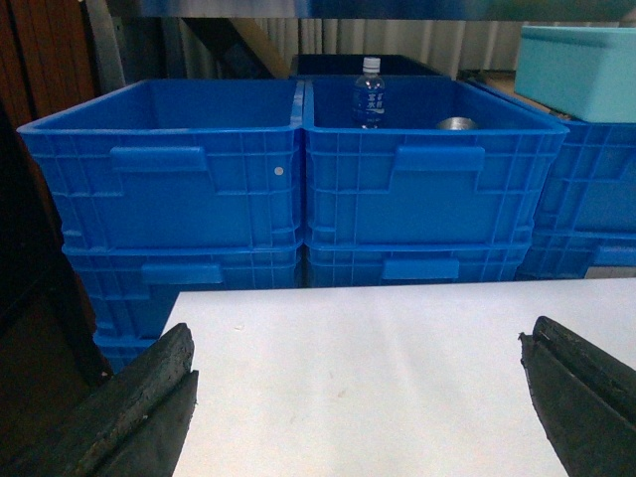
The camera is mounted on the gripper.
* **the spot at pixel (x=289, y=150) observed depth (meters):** 0.459
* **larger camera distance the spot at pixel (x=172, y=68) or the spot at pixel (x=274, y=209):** spot at pixel (x=172, y=68)
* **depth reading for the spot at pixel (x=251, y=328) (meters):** 0.473
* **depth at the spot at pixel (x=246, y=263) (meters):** 0.531
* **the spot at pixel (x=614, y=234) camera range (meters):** 0.577
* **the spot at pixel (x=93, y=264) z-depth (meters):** 0.523
